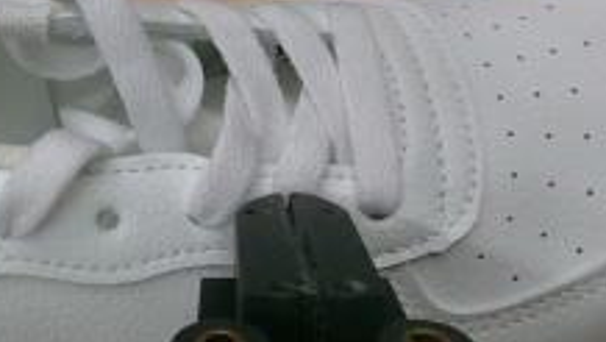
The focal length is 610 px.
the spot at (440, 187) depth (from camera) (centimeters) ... 12
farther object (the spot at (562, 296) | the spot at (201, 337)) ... spot at (562, 296)
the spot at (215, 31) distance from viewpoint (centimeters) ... 12
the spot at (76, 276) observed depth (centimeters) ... 10
